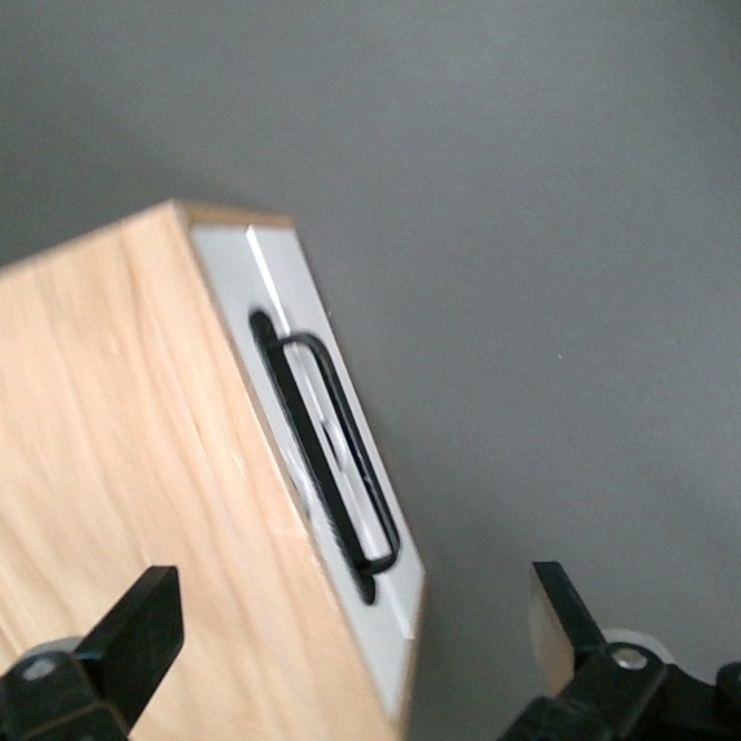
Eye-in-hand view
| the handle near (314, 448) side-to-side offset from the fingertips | Left by 0.042 metres |
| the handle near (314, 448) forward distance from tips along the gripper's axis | 0.217 metres |
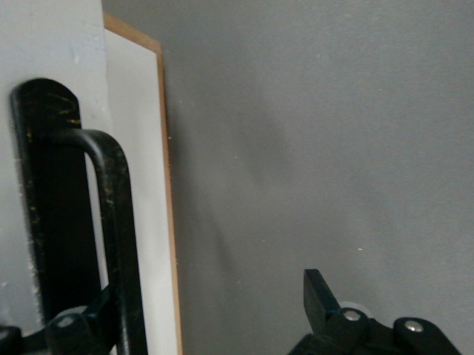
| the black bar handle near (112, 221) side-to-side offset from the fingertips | Left by 0.038 metres |
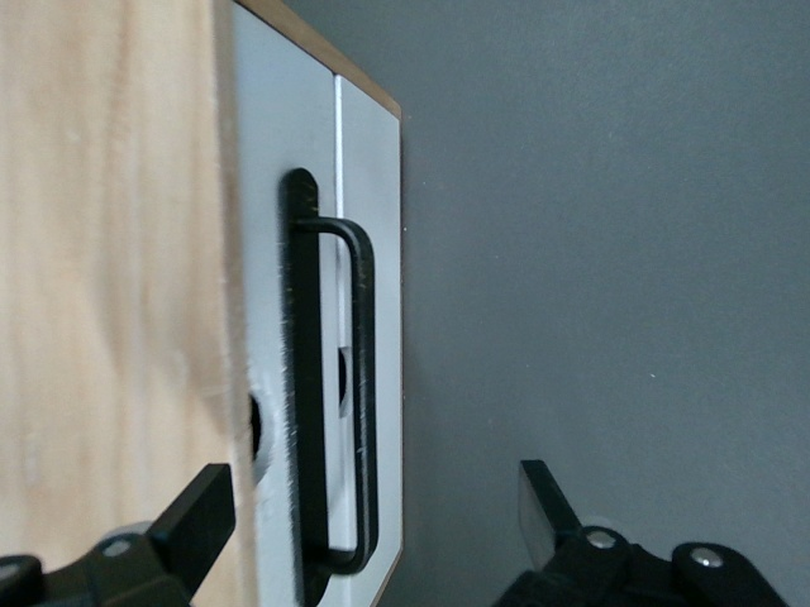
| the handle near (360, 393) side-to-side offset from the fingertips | Left by 0.012 metres |
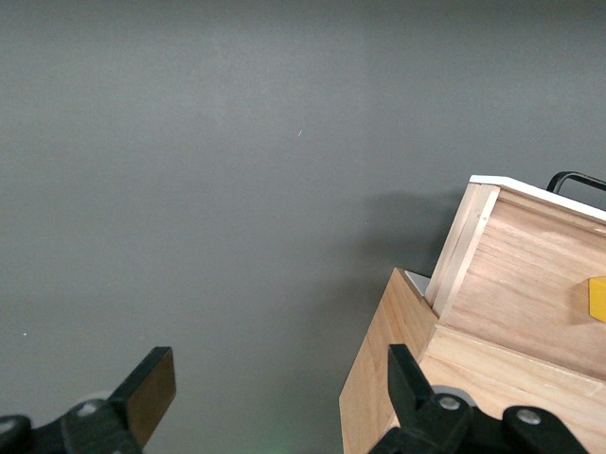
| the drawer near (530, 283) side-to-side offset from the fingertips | Right by 0.291 metres |
